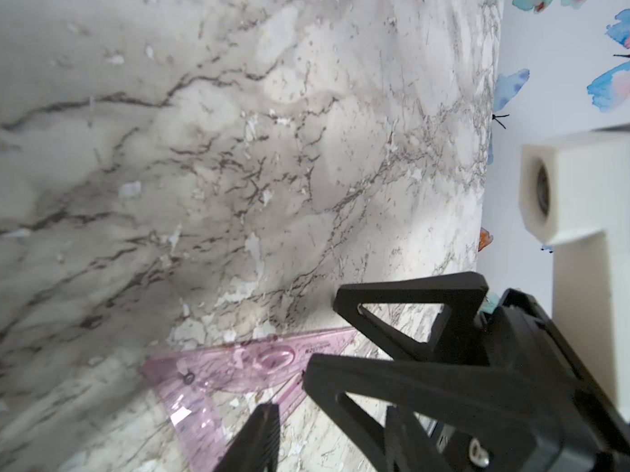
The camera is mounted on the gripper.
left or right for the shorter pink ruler left
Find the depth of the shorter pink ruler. about 0.132 metres
